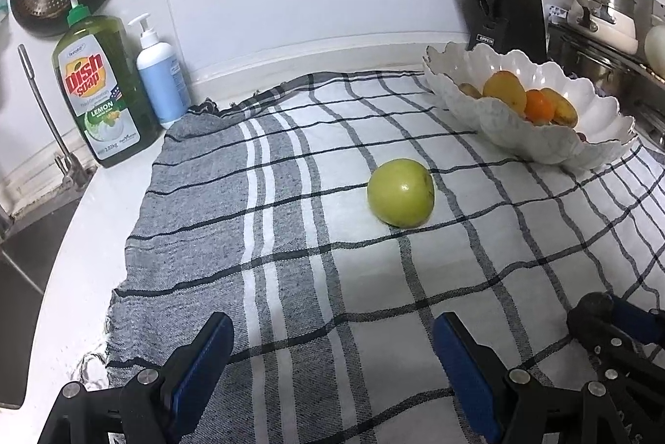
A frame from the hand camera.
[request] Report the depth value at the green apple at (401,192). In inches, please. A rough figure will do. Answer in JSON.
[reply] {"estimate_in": 7}
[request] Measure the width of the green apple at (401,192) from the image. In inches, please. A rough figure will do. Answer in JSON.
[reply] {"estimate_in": 2}
